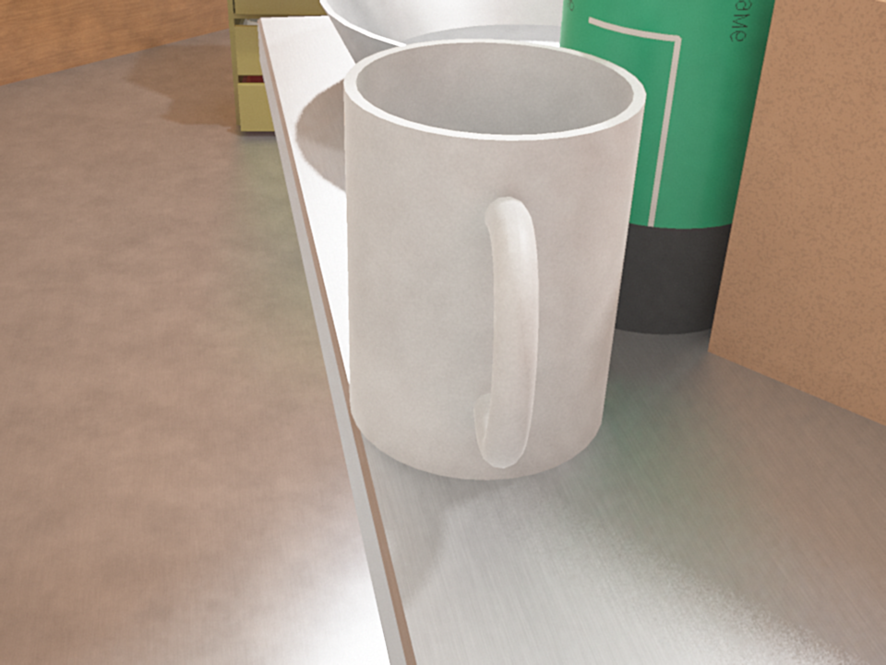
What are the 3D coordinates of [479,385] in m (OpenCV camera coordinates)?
(0.009, 0.014, 0.277)

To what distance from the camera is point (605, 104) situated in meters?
0.29

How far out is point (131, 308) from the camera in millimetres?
1658

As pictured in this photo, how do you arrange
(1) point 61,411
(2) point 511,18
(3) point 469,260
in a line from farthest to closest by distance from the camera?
(1) point 61,411 > (2) point 511,18 > (3) point 469,260

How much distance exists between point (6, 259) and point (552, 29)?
4.520 ft

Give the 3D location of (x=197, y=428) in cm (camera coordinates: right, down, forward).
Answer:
(-32.3, 12.6, 140.4)

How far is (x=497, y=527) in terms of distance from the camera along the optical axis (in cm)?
27.8

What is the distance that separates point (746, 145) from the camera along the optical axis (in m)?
0.33

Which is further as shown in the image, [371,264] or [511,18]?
[511,18]

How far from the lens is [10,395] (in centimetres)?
145.3

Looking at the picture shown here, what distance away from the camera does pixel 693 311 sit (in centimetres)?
35.8

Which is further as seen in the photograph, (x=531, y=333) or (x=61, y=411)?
(x=61, y=411)

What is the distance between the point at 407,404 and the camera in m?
0.29

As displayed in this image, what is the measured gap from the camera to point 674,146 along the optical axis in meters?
0.33

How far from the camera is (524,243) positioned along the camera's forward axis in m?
0.23

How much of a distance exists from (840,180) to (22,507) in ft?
3.83

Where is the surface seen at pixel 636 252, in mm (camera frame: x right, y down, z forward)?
(63, -26, 347)

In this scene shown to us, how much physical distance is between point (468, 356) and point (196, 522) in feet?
3.43

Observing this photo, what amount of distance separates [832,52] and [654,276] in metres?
0.09

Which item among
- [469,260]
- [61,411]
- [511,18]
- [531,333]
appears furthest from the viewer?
[61,411]

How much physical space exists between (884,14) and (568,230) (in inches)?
4.05

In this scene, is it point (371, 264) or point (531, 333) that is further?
point (371, 264)
